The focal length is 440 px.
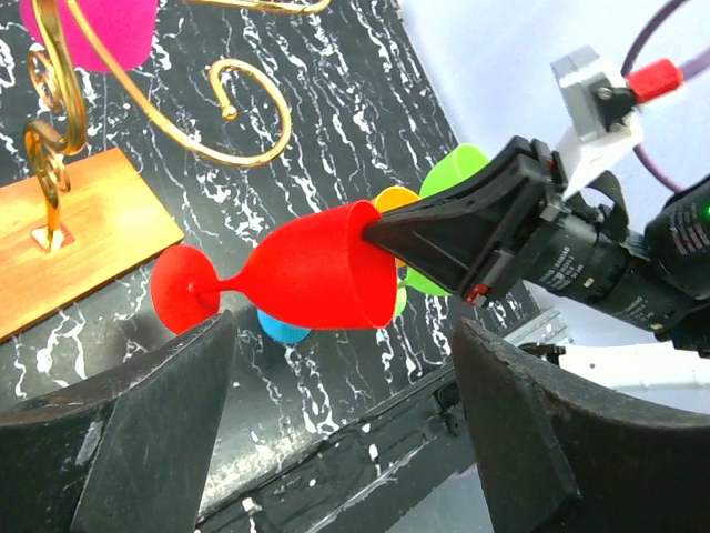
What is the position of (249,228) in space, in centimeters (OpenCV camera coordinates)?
(-12.2, -5.1, 54.0)

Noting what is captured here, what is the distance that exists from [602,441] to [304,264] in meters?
0.21

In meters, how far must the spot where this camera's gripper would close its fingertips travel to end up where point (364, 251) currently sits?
0.17

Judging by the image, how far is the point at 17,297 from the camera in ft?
1.21

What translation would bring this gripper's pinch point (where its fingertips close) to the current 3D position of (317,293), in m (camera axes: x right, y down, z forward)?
(-0.016, -0.004, 0.113)

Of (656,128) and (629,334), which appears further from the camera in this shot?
(629,334)

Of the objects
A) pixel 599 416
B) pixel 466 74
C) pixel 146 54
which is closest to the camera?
pixel 599 416

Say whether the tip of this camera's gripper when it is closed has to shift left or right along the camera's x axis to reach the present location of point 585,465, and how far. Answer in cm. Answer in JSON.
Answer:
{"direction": "right", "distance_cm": 3.8}

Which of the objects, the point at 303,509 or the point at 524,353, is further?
the point at 303,509

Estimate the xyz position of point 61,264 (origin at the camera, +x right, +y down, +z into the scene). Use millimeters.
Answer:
(-263, -4, 396)

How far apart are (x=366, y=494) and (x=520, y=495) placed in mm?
472

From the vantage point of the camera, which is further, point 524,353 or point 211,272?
point 211,272

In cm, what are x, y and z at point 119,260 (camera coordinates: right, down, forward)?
(-22.4, -0.9, 42.5)

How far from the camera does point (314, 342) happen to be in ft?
1.76

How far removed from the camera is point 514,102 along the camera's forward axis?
811 mm

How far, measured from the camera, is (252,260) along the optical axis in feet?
0.98

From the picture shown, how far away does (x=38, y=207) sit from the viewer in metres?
0.40

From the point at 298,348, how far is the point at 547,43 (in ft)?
2.20

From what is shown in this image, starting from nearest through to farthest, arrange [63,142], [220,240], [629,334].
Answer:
1. [63,142]
2. [220,240]
3. [629,334]

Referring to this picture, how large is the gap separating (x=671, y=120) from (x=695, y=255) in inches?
21.75

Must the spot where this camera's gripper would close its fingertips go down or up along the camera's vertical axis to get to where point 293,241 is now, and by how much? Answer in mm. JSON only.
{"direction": "up", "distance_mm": 36}

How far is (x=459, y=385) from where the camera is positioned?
14.0 cm

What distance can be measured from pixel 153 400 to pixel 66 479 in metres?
0.03

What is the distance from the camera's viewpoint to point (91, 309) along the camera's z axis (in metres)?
0.41

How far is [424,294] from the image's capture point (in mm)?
669

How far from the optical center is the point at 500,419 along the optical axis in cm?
10.1

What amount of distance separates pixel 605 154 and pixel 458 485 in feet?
1.65
